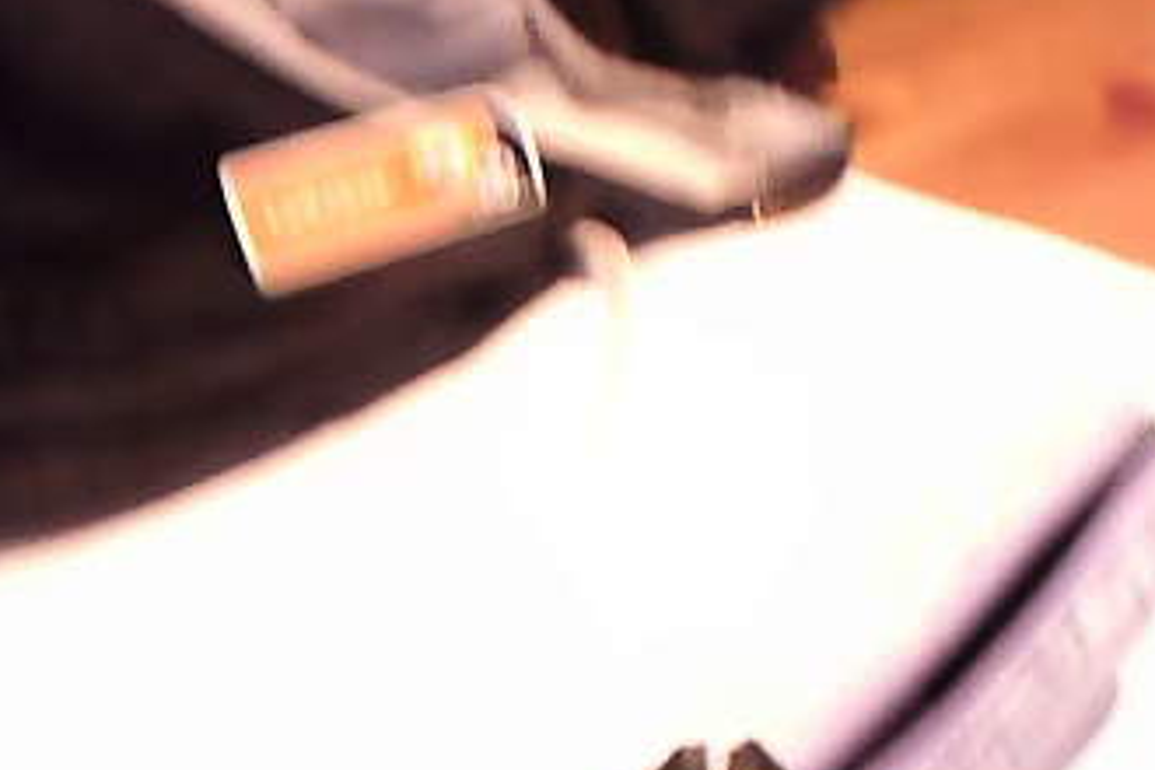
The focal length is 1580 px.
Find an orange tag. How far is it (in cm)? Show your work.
Location: (341, 201)
Opposite edges: (235, 230), (531, 145)
Size in the image = √((531 − 235)² + (230 − 145)²) = 308 px
Real size ≈ 10.0 cm
Depth = focal length × real size ÷ size in the image = 1580 × 10.0 ÷ 308 = 51.3 cm
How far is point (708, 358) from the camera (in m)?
0.473
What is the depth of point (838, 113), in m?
0.533
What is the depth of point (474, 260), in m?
0.469
